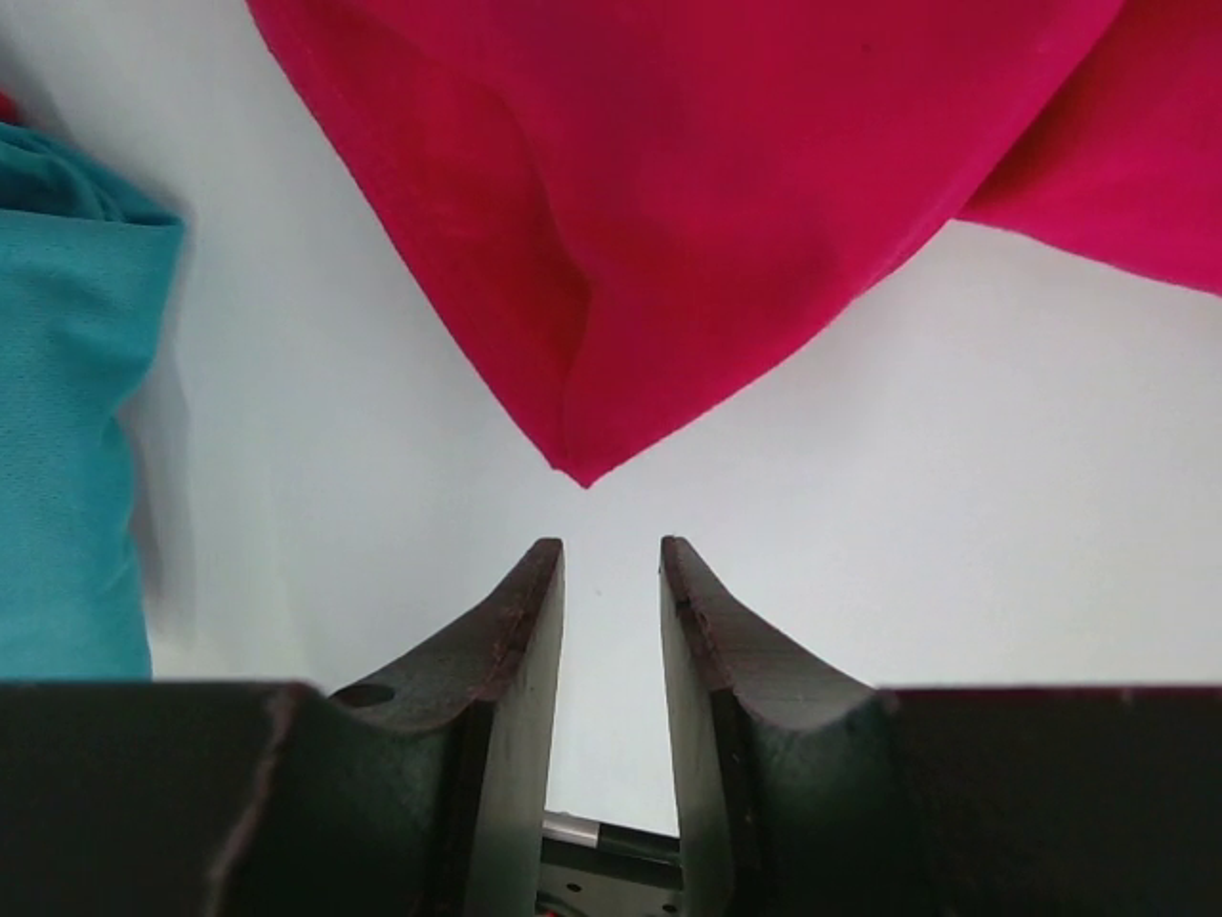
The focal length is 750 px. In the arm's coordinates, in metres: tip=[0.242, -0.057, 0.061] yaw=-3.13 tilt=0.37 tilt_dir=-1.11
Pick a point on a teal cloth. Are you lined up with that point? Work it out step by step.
Teal cloth: pixel (86, 243)
Spot straight below the gripper: (643, 430)
Gap right in the picture ≈ -0.123 m
Gap up in the picture ≈ 0.050 m
Picture right, in the arm's axes = (cos(yaw), sin(yaw)) = (cos(-3.13), sin(-3.13)) = (-1.000, -0.012)
Picture up, in the arm's axes = (-sin(yaw), cos(yaw)) = (0.012, -1.000)
Move = gap right × picture right + gap up × picture up = -0.123 × (-1.000, -0.012) + 0.050 × (0.012, -1.000) = (0.124, -0.049) m
Target = tip + move = (0.242, -0.057) + (0.124, -0.049) = (0.366, -0.106) m
Distance to move = √(0.124² + (-0.049)²) = 0.133 m
Lined up (within 0.02 m)? 0.133 ≥ 0.02, so no
